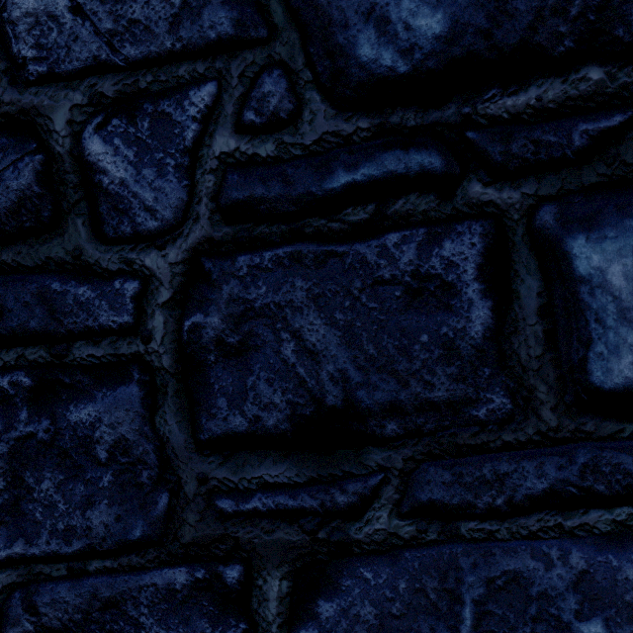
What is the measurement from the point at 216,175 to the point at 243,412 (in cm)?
63

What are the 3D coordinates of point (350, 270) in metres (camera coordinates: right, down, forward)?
(0.09, -0.12, 0.81)

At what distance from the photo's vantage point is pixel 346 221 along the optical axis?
2.66ft

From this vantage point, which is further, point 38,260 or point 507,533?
point 38,260

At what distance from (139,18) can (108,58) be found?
0.13 meters

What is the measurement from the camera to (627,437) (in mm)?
784

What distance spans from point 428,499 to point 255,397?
20.4 inches

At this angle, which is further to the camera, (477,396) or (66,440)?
(66,440)

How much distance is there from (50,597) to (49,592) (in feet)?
0.05

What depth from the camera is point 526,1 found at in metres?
0.77

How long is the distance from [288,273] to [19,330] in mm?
756

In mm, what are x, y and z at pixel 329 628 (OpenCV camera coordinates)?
(35, 825, 837)

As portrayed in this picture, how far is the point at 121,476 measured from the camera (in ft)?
2.82

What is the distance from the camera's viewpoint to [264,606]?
2.77 feet

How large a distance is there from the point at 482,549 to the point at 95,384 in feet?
3.62

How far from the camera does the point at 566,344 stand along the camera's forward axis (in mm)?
787

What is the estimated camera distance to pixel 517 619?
2.65ft

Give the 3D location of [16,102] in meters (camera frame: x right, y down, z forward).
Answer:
(-0.81, -0.58, 0.85)

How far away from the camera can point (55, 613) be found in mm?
879

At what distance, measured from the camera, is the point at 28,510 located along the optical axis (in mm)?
876

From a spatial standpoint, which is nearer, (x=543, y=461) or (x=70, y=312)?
(x=543, y=461)
